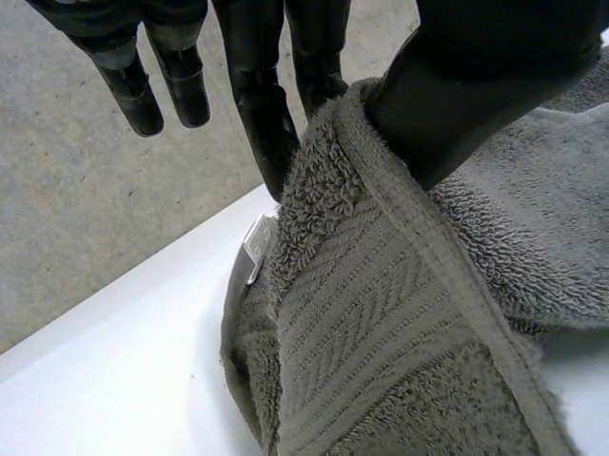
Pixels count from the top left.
Relative to the camera, the spot at (86, 373) sits at a depth of 35 cm.
From the viewpoint of this photo, the spot at (48, 315) is 55 cm away.
The camera is separated from the spot at (175, 242) by 60 cm.
